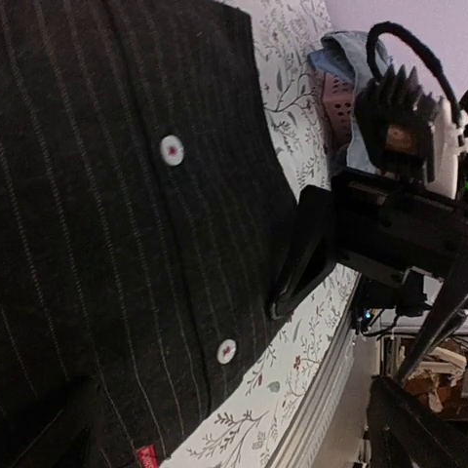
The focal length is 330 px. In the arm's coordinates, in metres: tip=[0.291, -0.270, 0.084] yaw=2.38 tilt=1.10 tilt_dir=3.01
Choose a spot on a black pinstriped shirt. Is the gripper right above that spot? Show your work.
Black pinstriped shirt: pixel (86, 257)
Going straight down, the gripper lands at: (154, 375)
Gap right in the image ~ -0.029 m
Gap up in the image ~ 0.043 m
Image right, in the arm's axes = (cos(yaw), sin(yaw)) = (cos(2.38), sin(2.38)) = (-0.724, 0.690)
Image up, in the arm's axes = (-sin(yaw), cos(yaw)) = (-0.690, -0.724)
Move = gap right * image right + gap up * image up = -0.029 * (-0.724, 0.690) + 0.043 * (-0.690, -0.724) = (-0.009, -0.051) m
New position = tip + move = (0.291, -0.270) + (-0.009, -0.051) = (0.282, -0.321) m
Length of the move = sqrt((-0.009)**2 + (-0.051)**2) = 0.052 m
Lined up (within 0.02 m)? 0.052 >= 0.02, so no
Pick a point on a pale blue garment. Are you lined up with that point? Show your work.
Pale blue garment: pixel (341, 58)
Going straight down, the gripper lands at: (154, 375)
Gap right in the image ~ 0.307 m
Gap up in the image ~ 0.317 m
Image right, in the arm's axes = (cos(yaw), sin(yaw)) = (cos(2.38), sin(2.38)) = (-0.724, 0.690)
Image up, in the arm's axes = (-sin(yaw), cos(yaw)) = (-0.690, -0.724)
Move = gap right * image right + gap up * image up = 0.307 * (-0.724, 0.690) + 0.317 * (-0.690, -0.724) = (-0.441, -0.018) m
New position = tip + move = (0.291, -0.270) + (-0.441, -0.018) = (-0.150, -0.288) m
Length of the move = sqrt((-0.441)**2 + (-0.018)**2) = 0.441 m
Lined up (within 0.02 m)? 0.441 >= 0.02, so no
